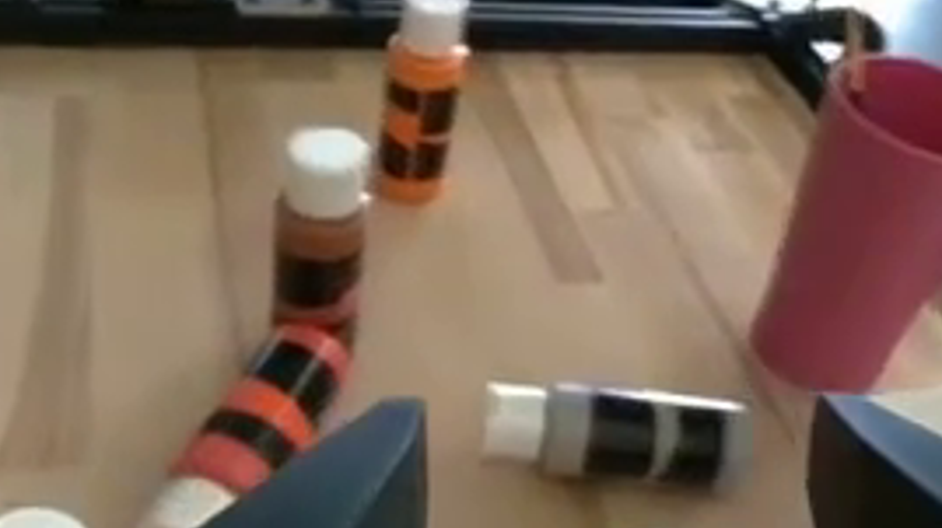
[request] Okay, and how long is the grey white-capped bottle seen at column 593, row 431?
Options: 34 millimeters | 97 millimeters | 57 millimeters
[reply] 97 millimeters
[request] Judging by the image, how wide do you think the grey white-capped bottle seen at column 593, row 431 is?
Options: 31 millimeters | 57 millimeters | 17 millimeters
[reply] 31 millimeters
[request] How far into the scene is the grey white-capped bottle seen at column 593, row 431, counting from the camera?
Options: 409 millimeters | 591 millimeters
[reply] 409 millimeters
